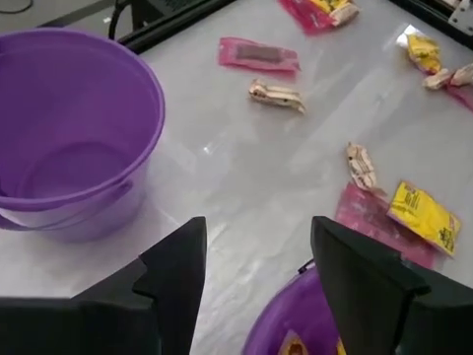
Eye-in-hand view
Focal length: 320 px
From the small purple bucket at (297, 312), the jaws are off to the left as seen in the photo.
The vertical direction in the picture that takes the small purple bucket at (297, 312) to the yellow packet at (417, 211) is up.
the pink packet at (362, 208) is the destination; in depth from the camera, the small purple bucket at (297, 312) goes farther
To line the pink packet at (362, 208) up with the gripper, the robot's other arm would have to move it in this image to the left.
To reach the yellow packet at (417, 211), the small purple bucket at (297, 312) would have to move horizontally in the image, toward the right.
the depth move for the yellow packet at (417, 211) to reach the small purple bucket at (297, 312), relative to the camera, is closer
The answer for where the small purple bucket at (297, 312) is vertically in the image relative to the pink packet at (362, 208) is down.
